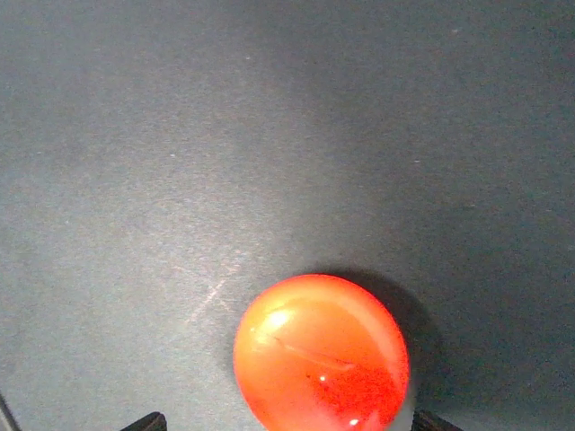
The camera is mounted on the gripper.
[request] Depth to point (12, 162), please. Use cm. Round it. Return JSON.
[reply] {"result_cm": 16}
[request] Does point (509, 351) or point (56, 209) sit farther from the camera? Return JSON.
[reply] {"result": "point (56, 209)"}
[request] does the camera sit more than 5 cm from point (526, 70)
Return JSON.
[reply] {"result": true}
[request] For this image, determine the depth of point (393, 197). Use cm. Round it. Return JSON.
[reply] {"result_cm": 12}
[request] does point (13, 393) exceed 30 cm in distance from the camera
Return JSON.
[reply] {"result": false}
